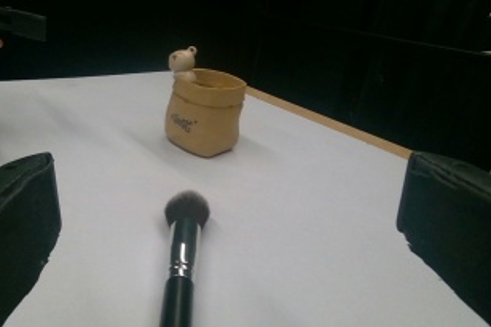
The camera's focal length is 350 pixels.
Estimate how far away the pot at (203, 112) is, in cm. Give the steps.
True size: about 7.9 cm
Edges: (169, 100), (242, 104)
Size in the image = sqrt((242 - 169)^2 + (104 - 100)^2) = 73 px
Distance = focal length * true size / size in the image = 350 * 7.9 / 73 = 37.9 cm
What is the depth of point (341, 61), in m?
1.48
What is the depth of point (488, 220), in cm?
6.5
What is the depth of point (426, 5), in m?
1.56
